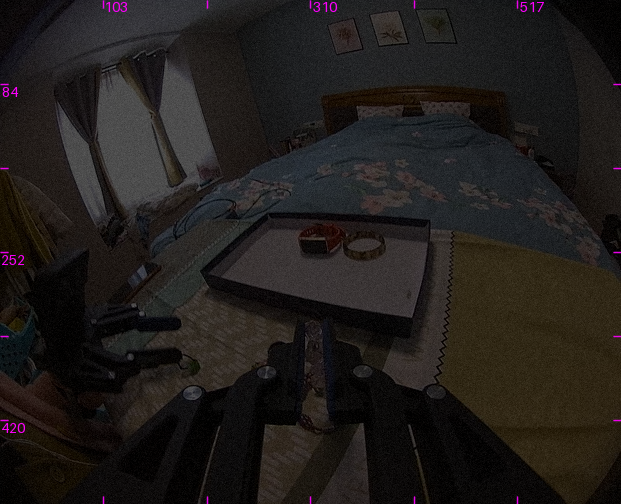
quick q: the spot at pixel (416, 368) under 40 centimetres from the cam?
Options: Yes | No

Yes

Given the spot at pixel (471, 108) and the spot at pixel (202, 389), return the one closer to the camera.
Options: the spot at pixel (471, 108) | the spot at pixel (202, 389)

the spot at pixel (202, 389)

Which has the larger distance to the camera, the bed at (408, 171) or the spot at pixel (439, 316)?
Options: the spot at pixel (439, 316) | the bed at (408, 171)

the bed at (408, 171)

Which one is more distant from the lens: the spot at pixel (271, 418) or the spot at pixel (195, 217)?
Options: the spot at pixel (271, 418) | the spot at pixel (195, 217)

the spot at pixel (195, 217)

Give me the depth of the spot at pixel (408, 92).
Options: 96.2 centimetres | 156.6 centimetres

156.6 centimetres

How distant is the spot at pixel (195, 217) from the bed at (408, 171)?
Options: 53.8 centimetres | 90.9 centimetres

90.9 centimetres

